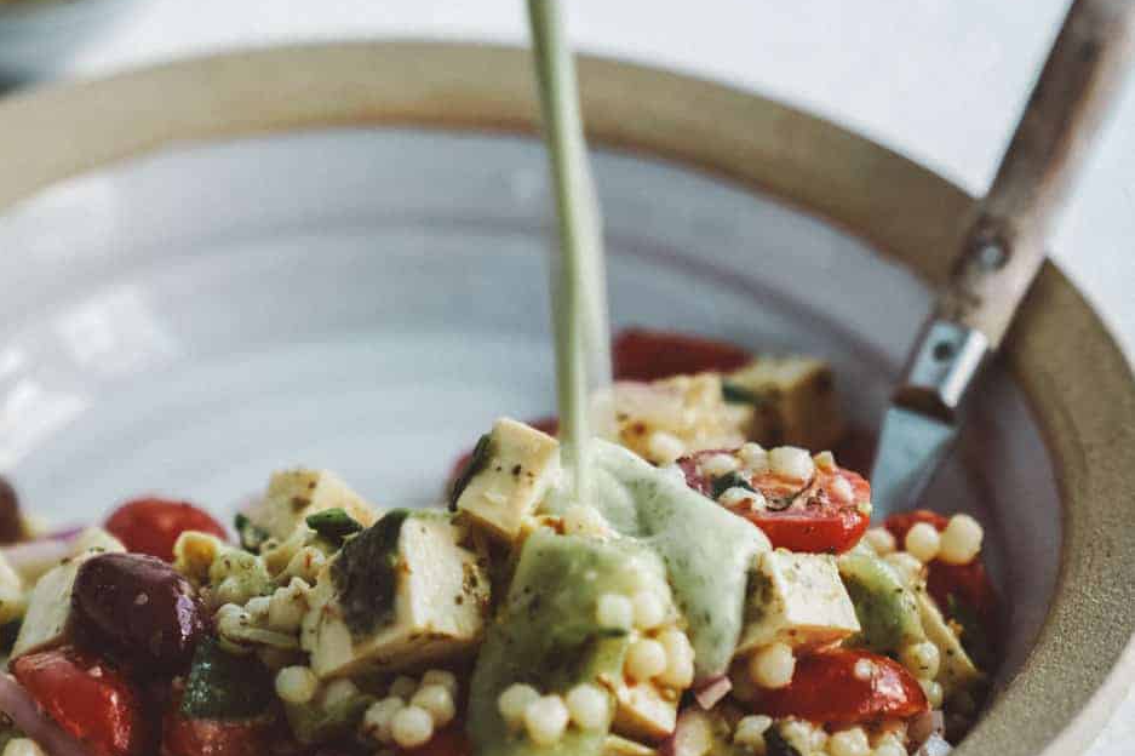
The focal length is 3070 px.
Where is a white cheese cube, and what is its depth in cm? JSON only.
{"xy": [399, 597], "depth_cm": 41.6}
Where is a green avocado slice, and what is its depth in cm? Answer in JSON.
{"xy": [544, 662], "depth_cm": 41.6}
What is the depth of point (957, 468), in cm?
50.1
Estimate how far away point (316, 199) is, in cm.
56.9
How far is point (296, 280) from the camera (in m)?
0.570
